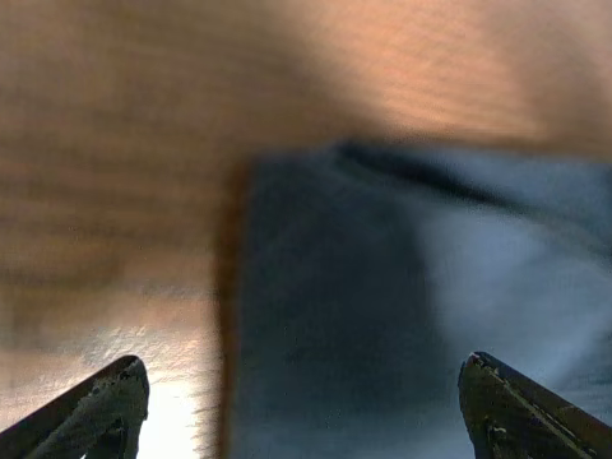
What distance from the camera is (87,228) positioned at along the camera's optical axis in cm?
12.0

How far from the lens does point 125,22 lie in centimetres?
12.4

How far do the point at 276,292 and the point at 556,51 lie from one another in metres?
0.188

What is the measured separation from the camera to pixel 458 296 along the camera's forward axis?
0.181 m

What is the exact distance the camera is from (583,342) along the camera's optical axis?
0.219 m

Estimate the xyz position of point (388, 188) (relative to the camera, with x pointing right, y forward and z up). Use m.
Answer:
(0.033, 0.164, 0.016)

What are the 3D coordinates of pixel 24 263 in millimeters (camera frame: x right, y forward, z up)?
(-78, 114, -9)

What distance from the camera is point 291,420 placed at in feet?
0.483

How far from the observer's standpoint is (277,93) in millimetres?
145

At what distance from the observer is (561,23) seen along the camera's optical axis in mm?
209

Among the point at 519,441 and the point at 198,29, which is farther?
the point at 198,29

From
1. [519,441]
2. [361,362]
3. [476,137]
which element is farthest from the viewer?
[476,137]

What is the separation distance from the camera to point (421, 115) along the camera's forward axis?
17.2cm

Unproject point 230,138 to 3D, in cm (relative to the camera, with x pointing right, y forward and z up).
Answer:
(-2.5, 13.8, 3.0)

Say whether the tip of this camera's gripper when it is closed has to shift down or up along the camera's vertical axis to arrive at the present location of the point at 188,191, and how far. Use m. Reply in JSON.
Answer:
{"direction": "up", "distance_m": 0.046}

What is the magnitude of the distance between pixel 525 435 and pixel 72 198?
0.123m

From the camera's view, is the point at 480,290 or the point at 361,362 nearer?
the point at 361,362

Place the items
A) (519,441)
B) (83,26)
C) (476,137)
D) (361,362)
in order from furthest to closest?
(476,137), (361,362), (83,26), (519,441)

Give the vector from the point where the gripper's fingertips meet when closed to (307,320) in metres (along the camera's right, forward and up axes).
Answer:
(0.002, 0.055, 0.001)

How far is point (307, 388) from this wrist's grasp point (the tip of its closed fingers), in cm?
6.0

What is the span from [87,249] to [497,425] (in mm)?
113

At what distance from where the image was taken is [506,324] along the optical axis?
194 millimetres

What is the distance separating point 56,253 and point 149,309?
0.101ft

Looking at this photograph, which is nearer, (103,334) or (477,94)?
(103,334)

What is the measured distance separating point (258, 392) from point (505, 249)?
12.8 cm

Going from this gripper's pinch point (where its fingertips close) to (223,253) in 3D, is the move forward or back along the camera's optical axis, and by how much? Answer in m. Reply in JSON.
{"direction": "forward", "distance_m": 0.042}

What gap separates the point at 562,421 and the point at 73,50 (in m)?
0.146
